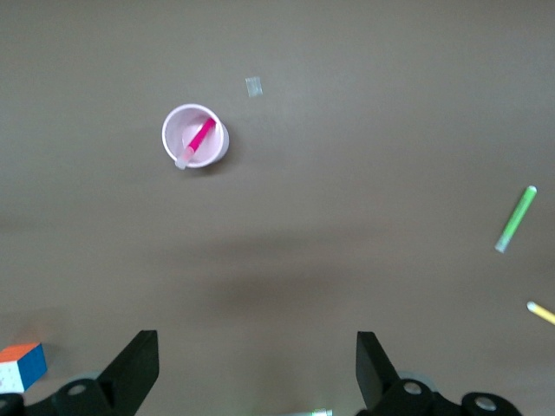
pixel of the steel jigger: no steel jigger in this image
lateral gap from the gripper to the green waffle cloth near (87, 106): can't see any green waffle cloth
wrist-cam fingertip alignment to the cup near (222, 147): left by 0.08 m, up by 0.13 m
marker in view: 1
